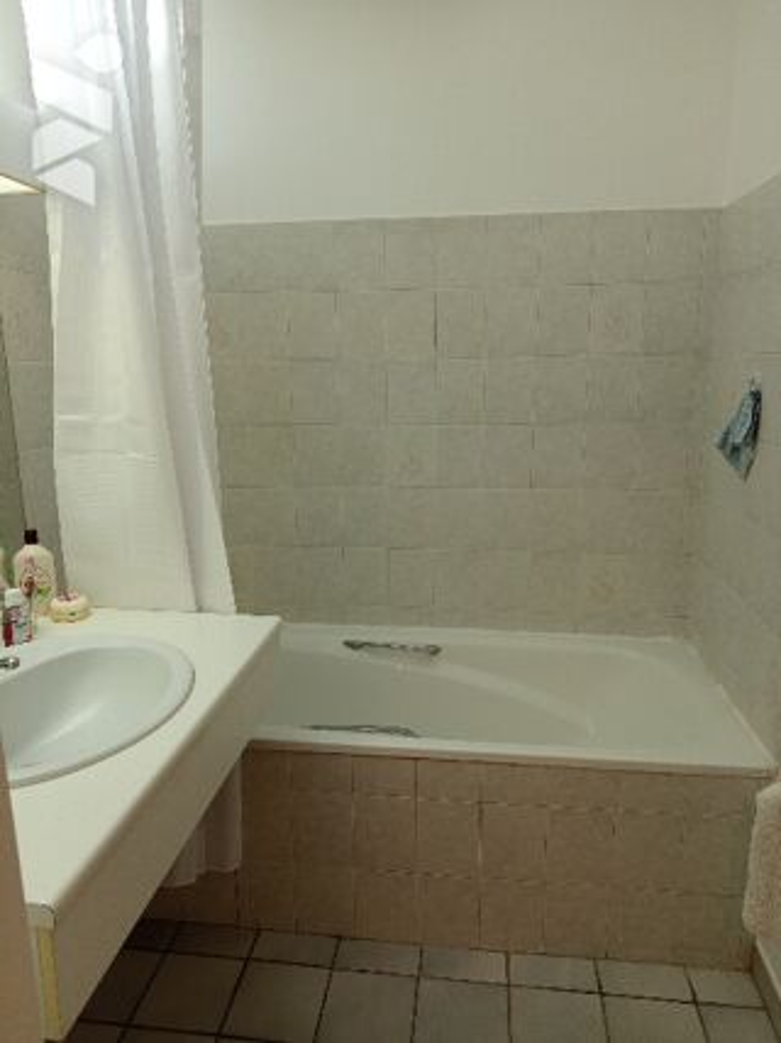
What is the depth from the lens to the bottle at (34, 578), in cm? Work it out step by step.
Opposite edges: (31, 527), (37, 617)
Real span parallel to the image plane ≈ 19.5 cm
Span in pixels = sqrt((37 - 31)^2 + (617 - 527)^2) = 90 px
Focal length ≈ 720 px
Distance from the camera = focal length * real span / span in pixels = 720 * 19.5 / 90 = 156.0 cm
